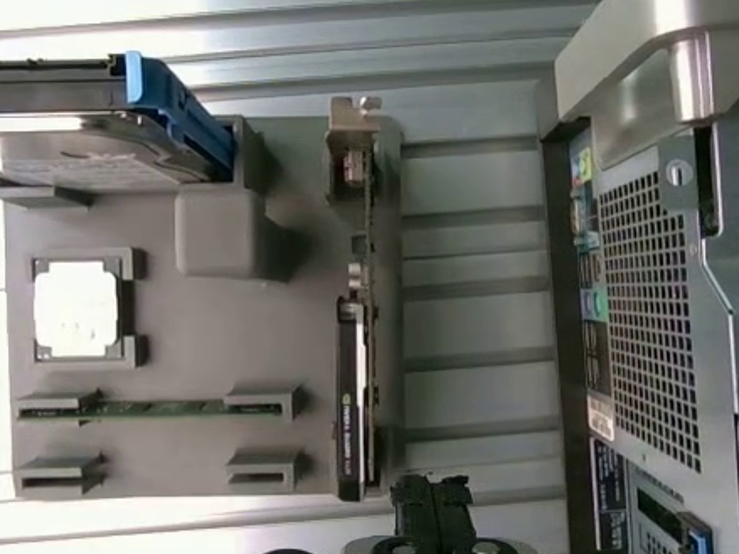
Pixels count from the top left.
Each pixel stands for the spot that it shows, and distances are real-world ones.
What distance is there between the spot at column 586, row 356 and the spot at column 404, row 293? As the crow flies, the spot at column 586, row 356 to the spot at column 404, row 293 is 10.4 cm.
From the viewpoint of this shot, is the spot at column 472, row 369 under 80 cm away? Reply YES or NO. YES
Does the spot at column 394, row 78 lie beyond 24 cm of the camera? Reply YES or NO. YES
I'd like the distance from the camera to the spot at column 278, row 465. The distance from the camera to the spot at column 278, row 465 comes out to 34.3 cm.
For this image, determine the depth of the spot at column 529, row 241. Measured from the camera, the spot at column 529, row 241 is 36.9 cm away.
